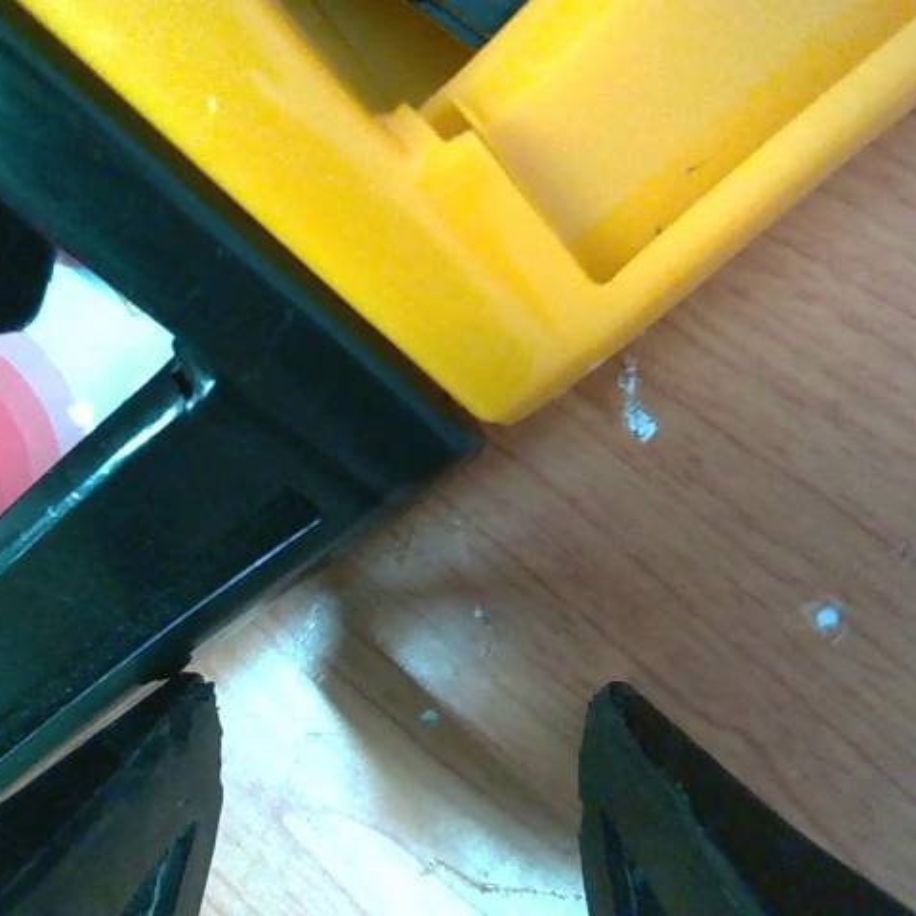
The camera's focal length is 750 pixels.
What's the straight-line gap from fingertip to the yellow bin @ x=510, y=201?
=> approx 2.5 in
